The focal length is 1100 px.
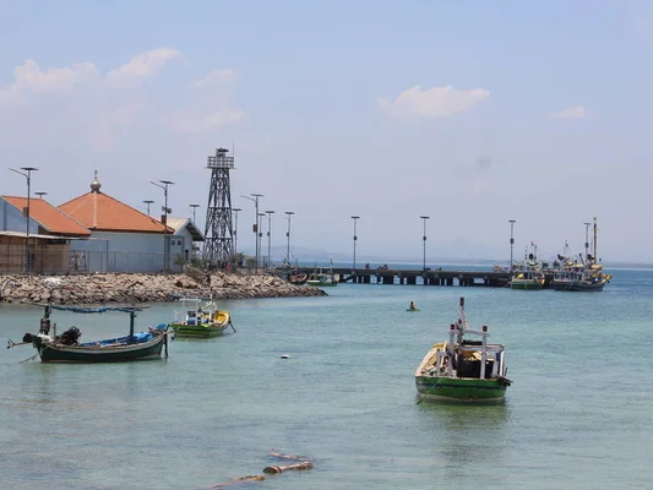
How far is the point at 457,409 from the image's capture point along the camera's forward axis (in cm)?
3252

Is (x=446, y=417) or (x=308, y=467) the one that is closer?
(x=308, y=467)

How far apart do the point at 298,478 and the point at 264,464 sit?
147 cm

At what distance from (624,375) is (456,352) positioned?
1293 centimetres

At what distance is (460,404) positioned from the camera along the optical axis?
3315 centimetres

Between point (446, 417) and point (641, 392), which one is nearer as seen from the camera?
point (446, 417)

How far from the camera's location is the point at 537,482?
23.8 m

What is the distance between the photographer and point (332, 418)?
102 ft

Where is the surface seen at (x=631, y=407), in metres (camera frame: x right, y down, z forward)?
(9.74, 5.18, 35.08)

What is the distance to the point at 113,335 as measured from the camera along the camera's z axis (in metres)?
56.4

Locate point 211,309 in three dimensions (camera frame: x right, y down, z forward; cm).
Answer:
(-672, 376, 6420)

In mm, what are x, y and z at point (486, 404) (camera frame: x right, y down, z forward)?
(4872, 4854, 33367)

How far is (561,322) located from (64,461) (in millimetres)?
59052

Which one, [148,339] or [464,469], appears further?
[148,339]

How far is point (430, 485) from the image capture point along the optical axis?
2314 cm

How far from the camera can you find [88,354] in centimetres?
4155

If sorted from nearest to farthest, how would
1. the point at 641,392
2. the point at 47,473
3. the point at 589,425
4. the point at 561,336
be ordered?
the point at 47,473 < the point at 589,425 < the point at 641,392 < the point at 561,336

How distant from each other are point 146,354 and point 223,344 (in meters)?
9.43

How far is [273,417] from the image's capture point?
31096 mm

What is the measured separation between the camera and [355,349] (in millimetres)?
52841

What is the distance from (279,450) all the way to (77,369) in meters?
16.1

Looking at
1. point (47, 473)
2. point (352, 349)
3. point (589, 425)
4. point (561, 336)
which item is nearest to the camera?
point (47, 473)

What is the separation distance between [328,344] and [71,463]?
31626mm
